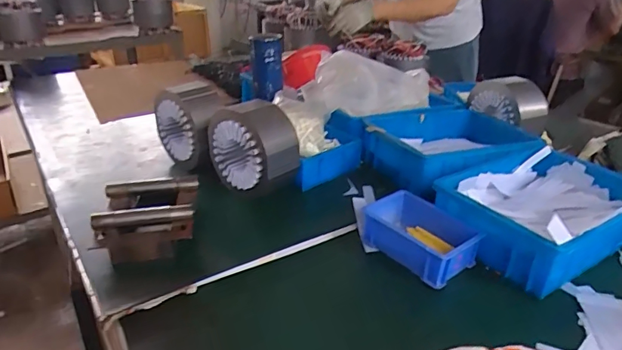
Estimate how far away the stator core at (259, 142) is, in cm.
77.4
